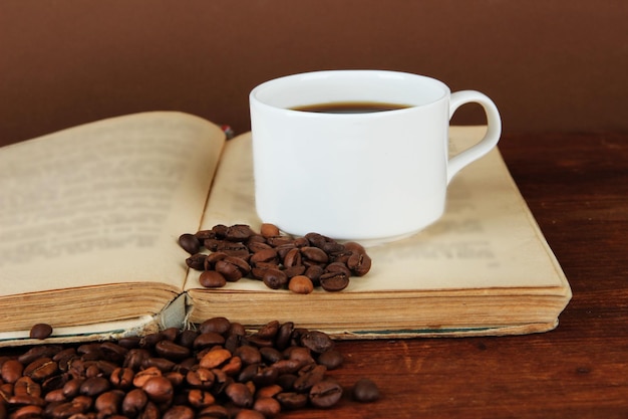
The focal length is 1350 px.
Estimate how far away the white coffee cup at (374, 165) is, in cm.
52.4
